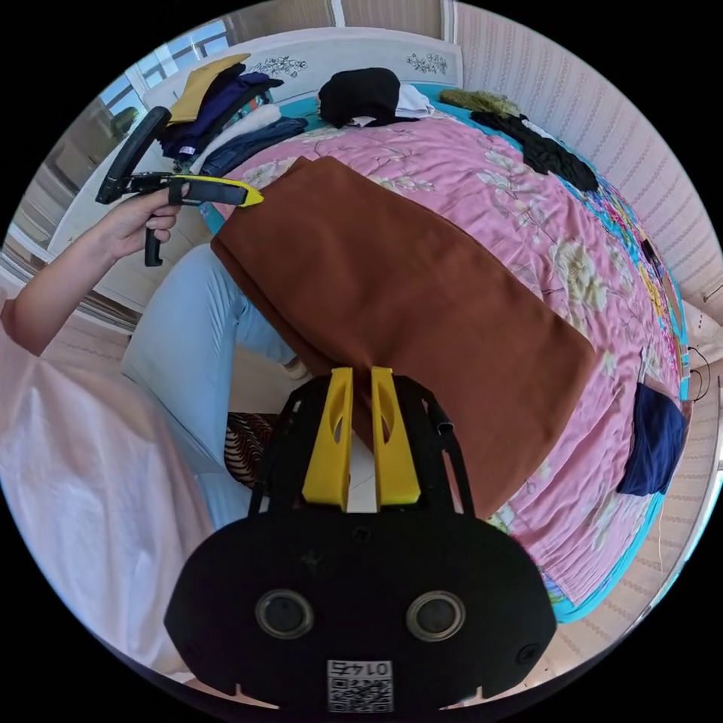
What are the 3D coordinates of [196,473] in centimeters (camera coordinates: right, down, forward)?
(-18.0, 11.5, 17.6)

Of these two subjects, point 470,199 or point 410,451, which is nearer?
point 410,451

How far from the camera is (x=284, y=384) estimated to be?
2.903ft

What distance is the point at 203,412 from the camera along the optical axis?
24.5cm

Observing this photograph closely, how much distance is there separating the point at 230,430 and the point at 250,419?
112 millimetres

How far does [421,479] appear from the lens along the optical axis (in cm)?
6.2

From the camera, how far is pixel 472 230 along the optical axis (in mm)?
259

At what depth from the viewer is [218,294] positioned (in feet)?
1.03

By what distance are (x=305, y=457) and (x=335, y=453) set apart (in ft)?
0.04

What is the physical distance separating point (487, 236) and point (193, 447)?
51.3 centimetres

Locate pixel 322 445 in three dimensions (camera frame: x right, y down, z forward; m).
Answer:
(-0.013, 0.028, 0.075)

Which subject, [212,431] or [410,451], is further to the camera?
[212,431]

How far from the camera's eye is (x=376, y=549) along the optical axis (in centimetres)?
4.1

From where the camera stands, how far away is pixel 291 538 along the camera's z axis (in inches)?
1.67

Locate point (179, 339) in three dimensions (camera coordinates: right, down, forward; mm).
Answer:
(-261, -43, 241)

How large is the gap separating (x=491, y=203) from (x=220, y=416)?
0.60m

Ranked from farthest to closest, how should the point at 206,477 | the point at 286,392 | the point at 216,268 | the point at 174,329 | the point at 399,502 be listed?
the point at 286,392
the point at 216,268
the point at 174,329
the point at 206,477
the point at 399,502

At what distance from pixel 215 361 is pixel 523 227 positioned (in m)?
0.59

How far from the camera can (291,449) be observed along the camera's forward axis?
0.07 m

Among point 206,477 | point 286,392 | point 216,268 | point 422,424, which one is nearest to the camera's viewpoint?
point 422,424

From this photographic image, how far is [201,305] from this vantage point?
281 mm

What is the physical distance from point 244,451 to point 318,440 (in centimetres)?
34.1

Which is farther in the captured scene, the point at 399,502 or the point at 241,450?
the point at 241,450
